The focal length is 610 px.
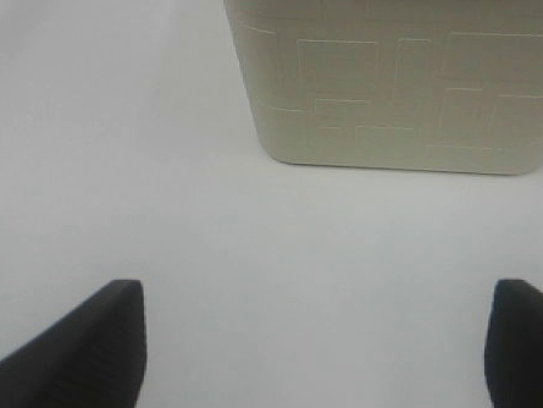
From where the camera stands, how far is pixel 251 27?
33.1 cm

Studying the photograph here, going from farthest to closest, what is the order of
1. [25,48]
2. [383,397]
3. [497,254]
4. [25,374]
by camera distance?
[25,48] > [497,254] > [383,397] > [25,374]

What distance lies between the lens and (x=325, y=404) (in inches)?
13.14

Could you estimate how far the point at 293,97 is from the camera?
1.218ft

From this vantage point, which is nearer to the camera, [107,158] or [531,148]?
[531,148]

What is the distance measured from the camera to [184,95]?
48.2 cm

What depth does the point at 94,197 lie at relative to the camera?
0.430 meters

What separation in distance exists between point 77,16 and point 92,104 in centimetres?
11.5

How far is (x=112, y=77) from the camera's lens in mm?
499

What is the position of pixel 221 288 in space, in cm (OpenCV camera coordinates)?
(-3.0, 5.2, 38.1)

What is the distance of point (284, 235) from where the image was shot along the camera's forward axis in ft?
1.311

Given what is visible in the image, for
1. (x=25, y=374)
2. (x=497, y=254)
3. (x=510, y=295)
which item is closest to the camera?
(x=25, y=374)

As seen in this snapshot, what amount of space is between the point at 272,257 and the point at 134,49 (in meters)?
0.238

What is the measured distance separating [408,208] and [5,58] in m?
0.355

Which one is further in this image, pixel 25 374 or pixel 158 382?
pixel 158 382

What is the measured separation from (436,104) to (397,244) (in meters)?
0.093

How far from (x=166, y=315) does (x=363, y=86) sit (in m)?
0.179

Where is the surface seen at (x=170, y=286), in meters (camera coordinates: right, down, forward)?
(-0.062, 0.050, 0.385)

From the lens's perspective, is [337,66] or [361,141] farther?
[361,141]

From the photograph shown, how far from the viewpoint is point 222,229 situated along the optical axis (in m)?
0.407

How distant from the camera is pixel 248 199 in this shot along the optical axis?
419mm

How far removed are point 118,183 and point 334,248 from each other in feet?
0.522

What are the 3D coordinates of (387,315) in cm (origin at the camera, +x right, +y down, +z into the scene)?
(6.8, 6.6, 36.0)
